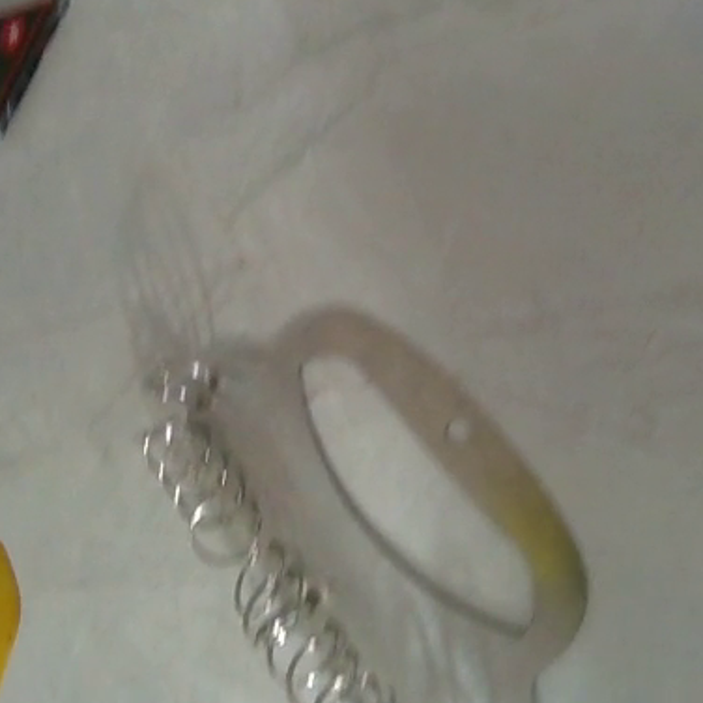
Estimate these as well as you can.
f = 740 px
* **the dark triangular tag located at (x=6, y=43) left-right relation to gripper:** Left
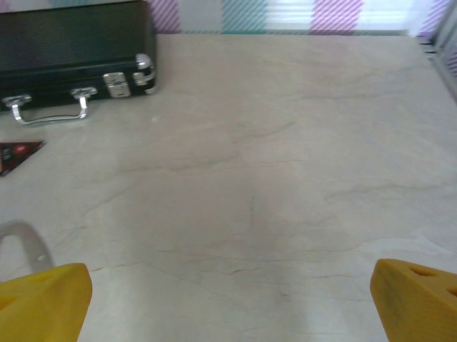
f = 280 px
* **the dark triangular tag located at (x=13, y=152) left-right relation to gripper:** Left
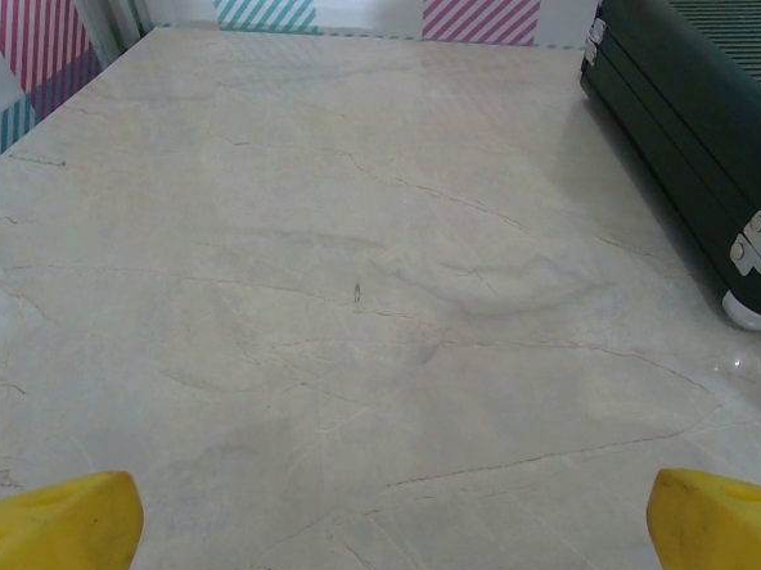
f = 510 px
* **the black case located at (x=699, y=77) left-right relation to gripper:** Right
